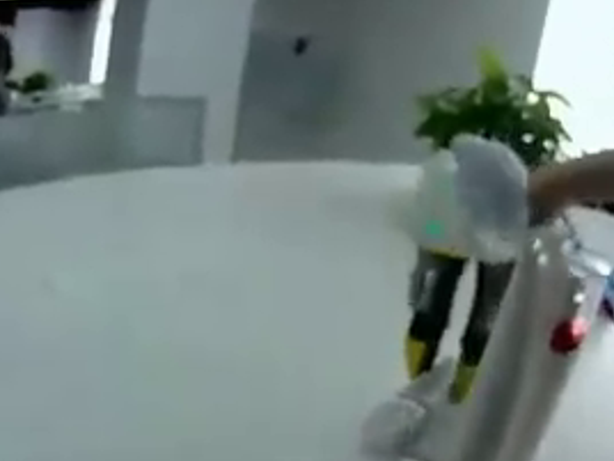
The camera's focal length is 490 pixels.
What's the depth to the spot at pixel 589,173, in centimetres? About 31.0 cm
how far away is the spot at pixel 457,42 from the camera in this shot
[centimetres] About 243.7 cm
Depth reading at the spot at pixel 578,51, in centimetres? About 201.5 cm
What's the distance from my viewpoint to the spot at pixel 296,420, in centimetres? About 32.9 cm
